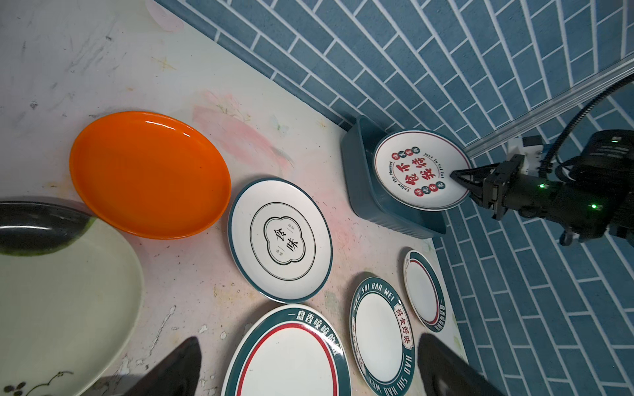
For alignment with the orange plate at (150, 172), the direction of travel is left.
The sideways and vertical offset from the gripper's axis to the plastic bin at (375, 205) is 13.7 cm right and 9.2 cm down.
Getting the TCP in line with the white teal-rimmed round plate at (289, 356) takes 2.2 cm left and 19.5 cm down.
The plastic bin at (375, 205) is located 37.6 cm from the end effector's fingertips.
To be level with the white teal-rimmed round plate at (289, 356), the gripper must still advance 12.2 cm.
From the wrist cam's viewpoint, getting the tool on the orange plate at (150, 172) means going up.
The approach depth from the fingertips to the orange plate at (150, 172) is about 19.2 cm.
